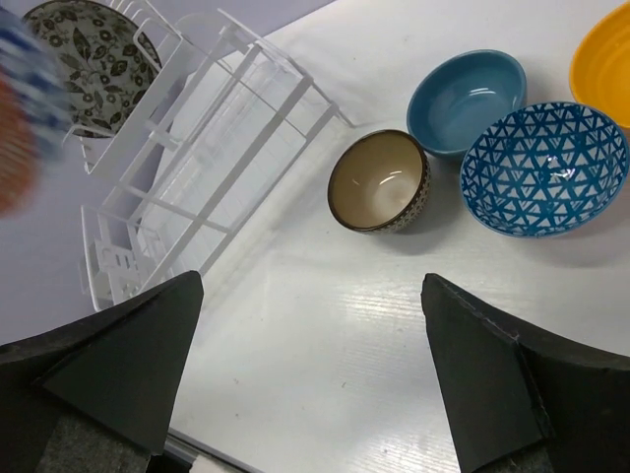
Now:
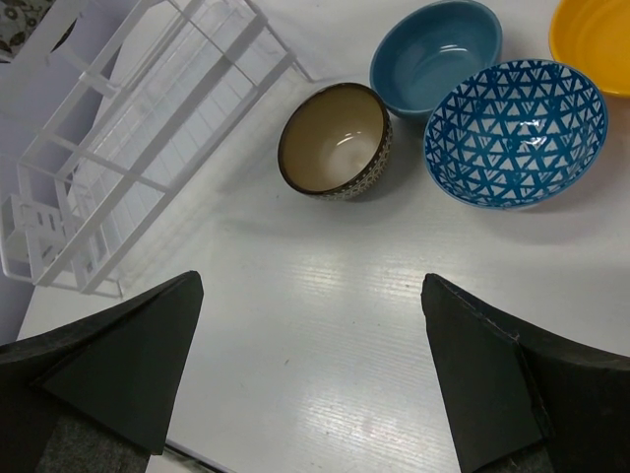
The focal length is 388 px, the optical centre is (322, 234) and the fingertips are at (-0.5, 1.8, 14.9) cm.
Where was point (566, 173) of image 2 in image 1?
[596, 202]
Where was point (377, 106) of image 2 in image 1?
[415, 149]
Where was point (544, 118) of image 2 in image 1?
[572, 152]
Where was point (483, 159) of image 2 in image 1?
[517, 191]
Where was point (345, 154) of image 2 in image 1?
[388, 192]
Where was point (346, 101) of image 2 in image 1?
[387, 146]
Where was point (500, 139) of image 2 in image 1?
[532, 172]
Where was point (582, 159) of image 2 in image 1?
[609, 188]
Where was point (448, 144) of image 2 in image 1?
[483, 179]
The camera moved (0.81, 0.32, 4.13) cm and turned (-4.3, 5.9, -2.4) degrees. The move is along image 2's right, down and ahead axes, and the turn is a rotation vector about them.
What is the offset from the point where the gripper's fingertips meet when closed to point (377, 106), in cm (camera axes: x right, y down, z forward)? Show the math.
In image 1: (415, 149)
Lens distortion: small
Corrected for the turn = (415, 149) rotated by (4.3, -5.9, 2.4) degrees = (379, 123)
Parallax in y = 123 - 106 = 17 px
Pixels from centre = 123 - 234 = -111 px
Depth = (focal length * move down - pixels from centre * move ahead) / parallax = (388 * 0.32 - (-111) * 4.13) / 17 = (124.16 - (-458.43)) / 17 = 582.59 / 17 = 34.3 cm
Right of the camera = (x - centre x) * depth / focal length = (377 - 322) * 34.3 / 388 = 4.9 cm
Down from the camera = (y - centre y) * depth / focal length = (106 - 234) * 34.3 / 388 = -11.3 cm
Offset = (right, down, depth) - fingertips = (4.9, -11.3, 34.3) - (-0.5, 1.8, 14.9) = (5.4, -13.1, 19.4) cm
Would closing now pinch that exact spot? no
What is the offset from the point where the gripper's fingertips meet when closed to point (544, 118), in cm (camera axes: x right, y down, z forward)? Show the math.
In image 1: (572, 152)
Lens distortion: small
Corrected for the turn = (572, 152) rotated by (4.3, -5.9, 2.4) degrees = (526, 136)
Parallax in x = 526 - 544 = -18 px
Pixels from centre = 526 - 322 = 204 px
Depth = (focal length * move right - pixels from centre * move ahead) / parallax = (388 * 0.81 - 204 * 4.13) / (-18) = (314.28 - 842.52) / (-18) = -528.24 / (-18) = 29.3 cm
Right of the camera: about 16.9 cm
Down from the camera: about -8.9 cm
Offset = (right, down, depth) - fingertips = (16.9, -8.9, 29.3) - (-0.5, 1.8, 14.9) = (17.4, -10.7, 14.4) cm
Would closing now pinch that exact spot? no
